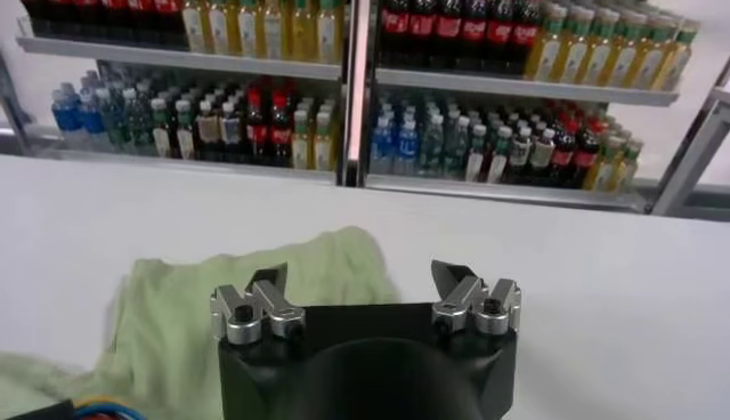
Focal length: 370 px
Prompt: Camera distance of point (x=700, y=155)? Give it in centimetres. Use a full sentence.
Response: In camera coordinates, point (x=700, y=155) has a depth of 94.4 centimetres.

Prompt: From this vantage point, how far off is point (x=130, y=85)? Give it in centimetres. Use a full sentence.
Response: The camera's distance to point (x=130, y=85) comes out to 117.2 centimetres.

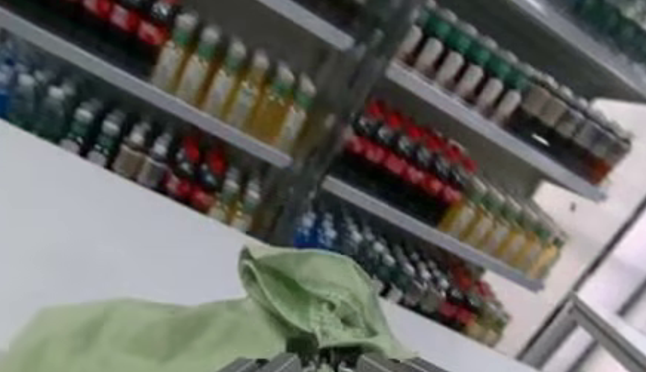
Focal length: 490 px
Prompt: Camera distance of point (x=197, y=120)? Give it in centimetres. Use a full sentence.
Response: In camera coordinates, point (x=197, y=120) has a depth of 129.8 centimetres.

Prompt: From this vantage point, how far off is point (x=531, y=202)? Give it in centimetres. Use a full sentence.
Response: The camera's distance to point (x=531, y=202) comes out to 176.6 centimetres.

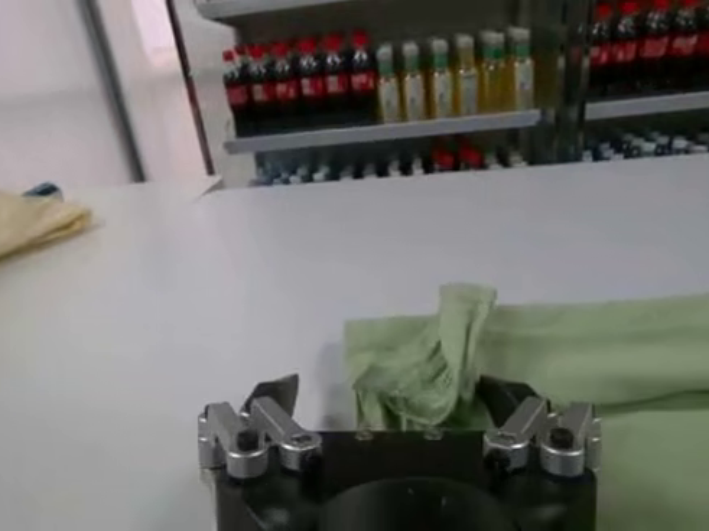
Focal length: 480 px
Prompt: Camera distance of the green shirt seen at (x=649, y=390)? Give it in centimetres. Use a full sentence.
Response: In camera coordinates, the green shirt seen at (x=649, y=390) has a depth of 22.7 centimetres.

Prompt: From this vantage point, how far off is point (x=305, y=35)? Give it in centimetres. Use a full sentence.
Response: The camera's distance to point (x=305, y=35) comes out to 150.9 centimetres.

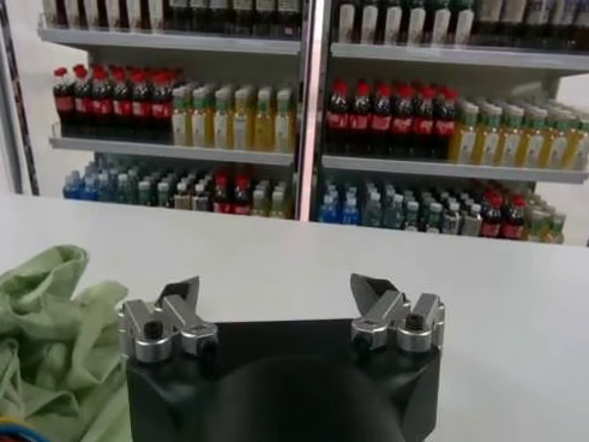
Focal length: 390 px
Prompt: Camera distance of point (x=86, y=37)? Give it in centimetres. Use a full sentence.
Response: In camera coordinates, point (x=86, y=37) has a depth of 127.0 centimetres.

Prompt: From this vantage point, how far off is point (x=581, y=161)? Give it in centimetres. Use a full sentence.
Response: The camera's distance to point (x=581, y=161) comes out to 128.2 centimetres.

